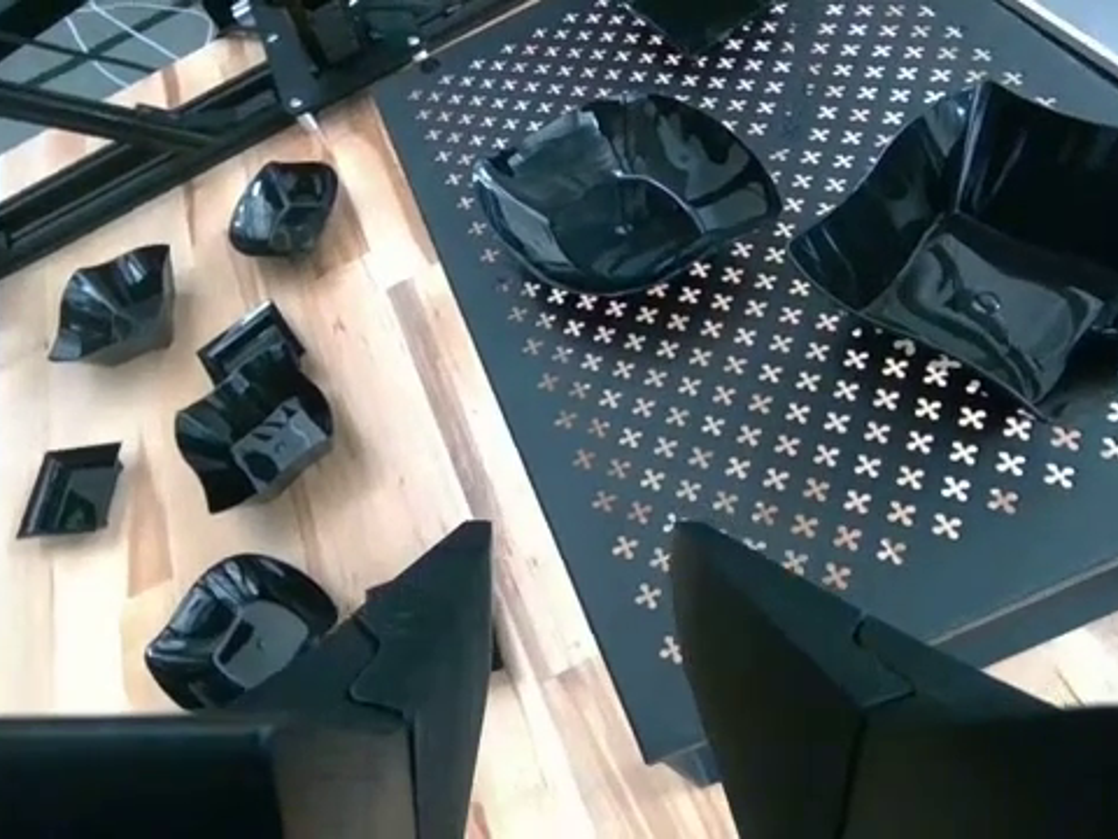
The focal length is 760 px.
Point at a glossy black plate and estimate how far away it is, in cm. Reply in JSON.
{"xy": [1030, 241], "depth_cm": 22.6}
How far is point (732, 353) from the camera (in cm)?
24.1
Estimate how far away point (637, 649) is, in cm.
20.7
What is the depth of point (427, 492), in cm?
42.5
